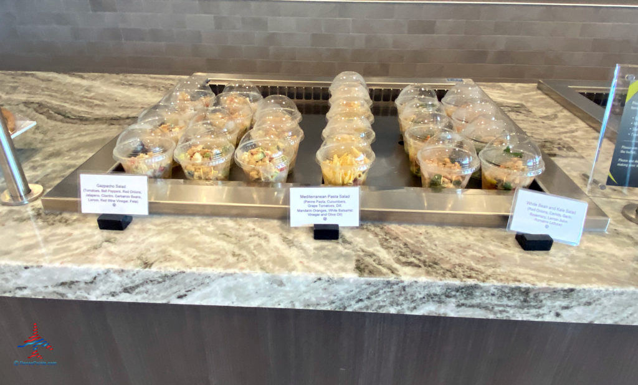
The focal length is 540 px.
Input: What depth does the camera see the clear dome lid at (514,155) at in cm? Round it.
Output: The camera is 88 cm from the clear dome lid at (514,155).
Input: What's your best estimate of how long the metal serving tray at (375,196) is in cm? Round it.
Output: It's about 85 cm long.
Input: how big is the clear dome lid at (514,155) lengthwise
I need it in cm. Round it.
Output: Estimated 10 cm.
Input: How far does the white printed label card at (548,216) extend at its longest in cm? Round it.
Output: Roughly 10 cm at its longest.
